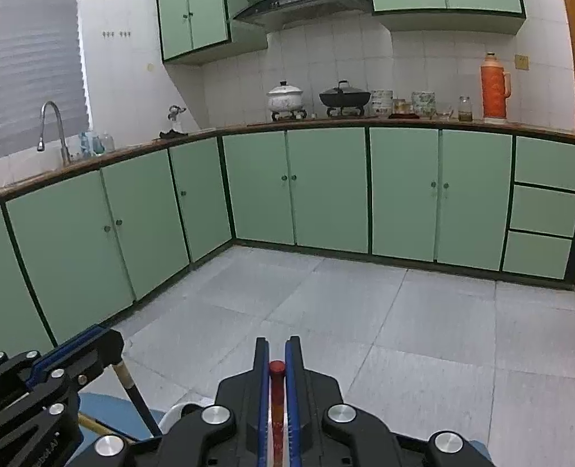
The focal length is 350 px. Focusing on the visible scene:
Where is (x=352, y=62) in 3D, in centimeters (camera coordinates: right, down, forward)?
(43.0, -112.4, 204.2)

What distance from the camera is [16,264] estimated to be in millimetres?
1056

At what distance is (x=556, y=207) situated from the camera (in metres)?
1.272

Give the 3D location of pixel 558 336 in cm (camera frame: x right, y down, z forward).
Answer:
(114.6, 40.4, 107.0)

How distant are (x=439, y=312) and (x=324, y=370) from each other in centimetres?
61.0

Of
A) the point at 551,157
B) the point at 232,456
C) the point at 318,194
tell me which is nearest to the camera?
the point at 232,456

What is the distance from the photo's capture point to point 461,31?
1.628 meters

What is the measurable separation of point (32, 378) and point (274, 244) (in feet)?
6.844

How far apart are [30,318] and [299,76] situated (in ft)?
7.121

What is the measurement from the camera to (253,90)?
2.454 metres

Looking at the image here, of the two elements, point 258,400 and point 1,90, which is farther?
point 1,90

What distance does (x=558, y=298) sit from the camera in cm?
131.3

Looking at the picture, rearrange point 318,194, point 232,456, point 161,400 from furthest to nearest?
point 318,194, point 161,400, point 232,456

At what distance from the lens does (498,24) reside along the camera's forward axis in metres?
1.330

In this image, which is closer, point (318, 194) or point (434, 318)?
point (434, 318)

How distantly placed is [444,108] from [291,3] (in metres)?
1.098

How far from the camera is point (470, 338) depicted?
3.891ft

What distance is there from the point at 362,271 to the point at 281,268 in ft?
1.487

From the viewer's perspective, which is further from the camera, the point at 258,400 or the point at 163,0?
the point at 163,0

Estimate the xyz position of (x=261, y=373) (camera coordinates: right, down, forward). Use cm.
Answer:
(-0.7, 4.1, 9.6)

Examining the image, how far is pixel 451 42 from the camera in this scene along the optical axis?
1.693 meters

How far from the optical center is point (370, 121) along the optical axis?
1.614 m

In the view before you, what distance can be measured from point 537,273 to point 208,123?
8.479 ft
